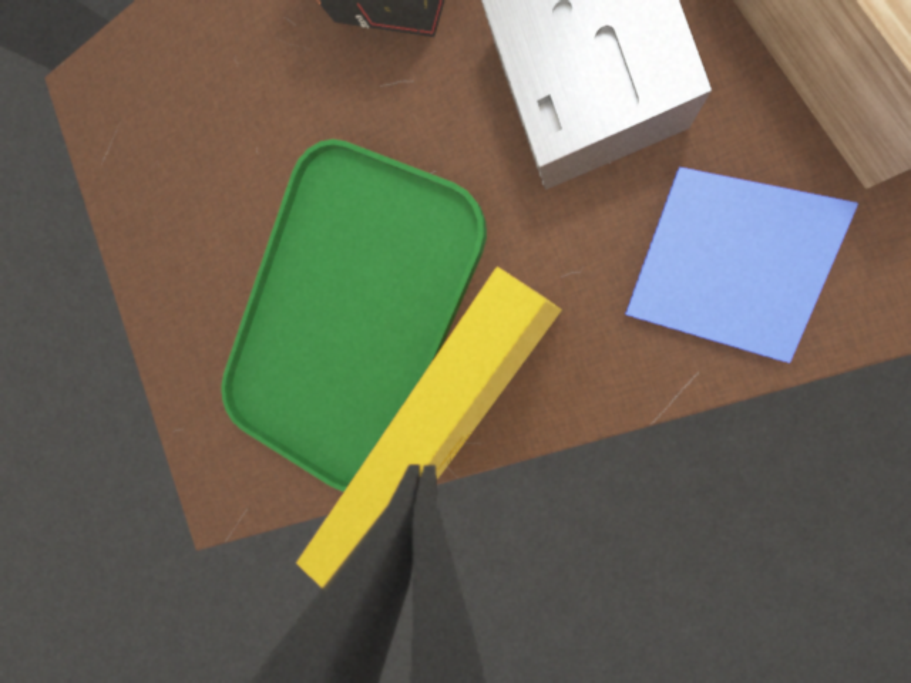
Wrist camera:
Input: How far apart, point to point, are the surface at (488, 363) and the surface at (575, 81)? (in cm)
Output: 18.8 cm
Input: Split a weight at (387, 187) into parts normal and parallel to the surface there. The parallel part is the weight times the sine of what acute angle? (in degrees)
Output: 0°
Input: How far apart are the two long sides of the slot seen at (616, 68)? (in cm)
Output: 1.2 cm
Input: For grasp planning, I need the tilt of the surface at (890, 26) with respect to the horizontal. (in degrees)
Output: 1°
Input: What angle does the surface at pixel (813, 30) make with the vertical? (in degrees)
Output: 0°
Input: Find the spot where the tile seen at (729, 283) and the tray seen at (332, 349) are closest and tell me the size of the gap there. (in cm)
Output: 10.8 cm
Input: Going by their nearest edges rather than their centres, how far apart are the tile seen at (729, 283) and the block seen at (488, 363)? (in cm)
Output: 4.2 cm
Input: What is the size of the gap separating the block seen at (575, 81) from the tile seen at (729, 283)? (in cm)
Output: 2.3 cm
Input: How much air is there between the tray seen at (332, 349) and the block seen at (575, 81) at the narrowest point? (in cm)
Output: 4.7 cm
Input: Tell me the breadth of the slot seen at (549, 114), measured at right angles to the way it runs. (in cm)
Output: 0.9 cm
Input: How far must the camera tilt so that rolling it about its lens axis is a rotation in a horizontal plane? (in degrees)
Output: 17°
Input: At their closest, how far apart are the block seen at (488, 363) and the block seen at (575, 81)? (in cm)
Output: 7.2 cm
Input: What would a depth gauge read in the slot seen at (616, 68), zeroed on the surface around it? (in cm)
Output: 0.6 cm
